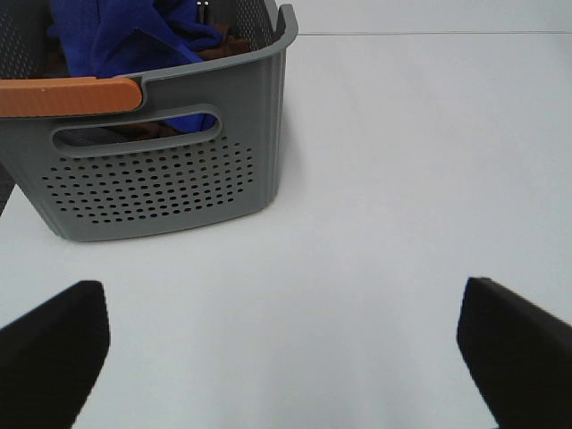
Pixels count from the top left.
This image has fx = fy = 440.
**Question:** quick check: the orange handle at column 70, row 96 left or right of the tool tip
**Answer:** Left

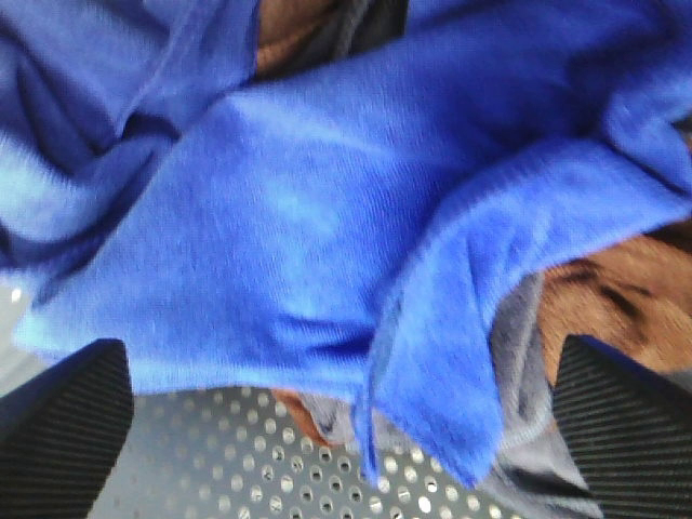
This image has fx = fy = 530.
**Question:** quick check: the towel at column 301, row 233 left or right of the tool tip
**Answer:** Left

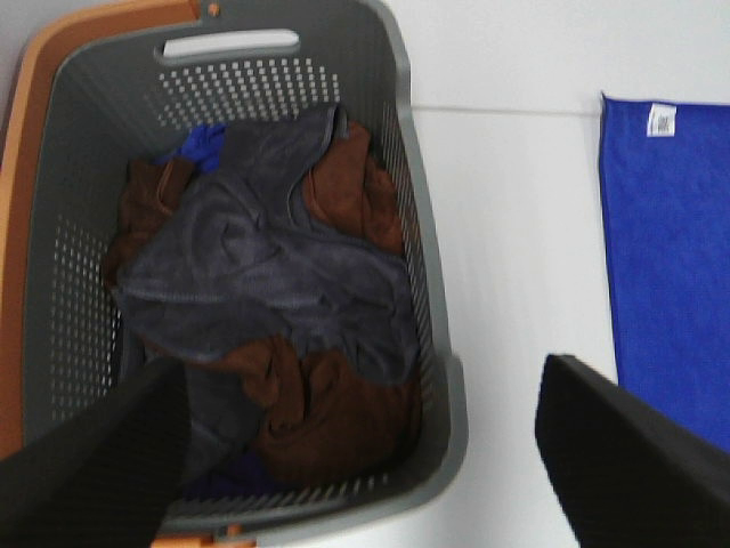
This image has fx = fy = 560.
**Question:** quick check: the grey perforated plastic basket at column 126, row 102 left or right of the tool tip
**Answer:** Left

